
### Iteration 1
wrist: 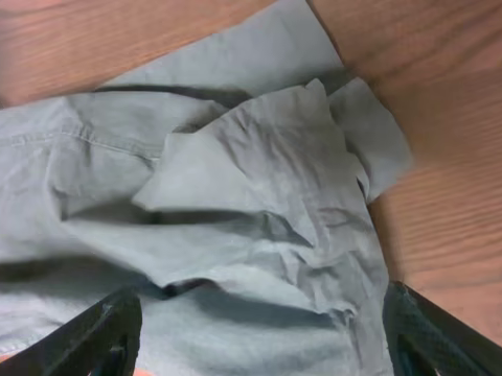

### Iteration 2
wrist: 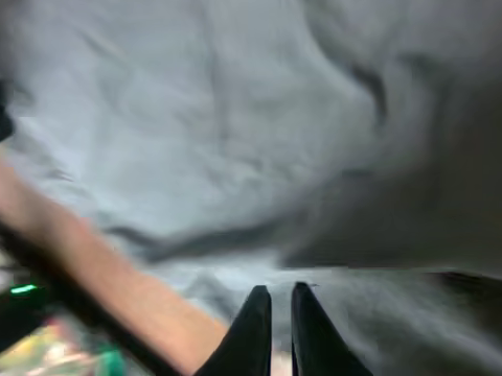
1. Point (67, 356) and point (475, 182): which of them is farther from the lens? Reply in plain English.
Farther: point (67, 356)
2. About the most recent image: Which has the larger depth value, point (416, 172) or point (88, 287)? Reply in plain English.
Point (88, 287) is further away.
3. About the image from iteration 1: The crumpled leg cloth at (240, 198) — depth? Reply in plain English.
Depth: 26 cm.
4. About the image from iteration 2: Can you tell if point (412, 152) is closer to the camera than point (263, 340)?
No.
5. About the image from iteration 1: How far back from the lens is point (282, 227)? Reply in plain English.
25 cm, roughly.
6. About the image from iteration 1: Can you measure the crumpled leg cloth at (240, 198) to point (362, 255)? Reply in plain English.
Best guess: 10 cm.
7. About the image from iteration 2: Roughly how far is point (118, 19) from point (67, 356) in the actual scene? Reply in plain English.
My estimate is 40 cm.
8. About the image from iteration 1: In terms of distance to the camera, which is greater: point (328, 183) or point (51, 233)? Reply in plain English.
Point (51, 233) is more distant.
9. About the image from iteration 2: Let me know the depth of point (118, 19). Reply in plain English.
Estimated at 16 cm.
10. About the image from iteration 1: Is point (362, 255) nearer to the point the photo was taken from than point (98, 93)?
Yes.
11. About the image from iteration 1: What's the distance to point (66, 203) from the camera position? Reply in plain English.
Point (66, 203) sits about 33 cm away.
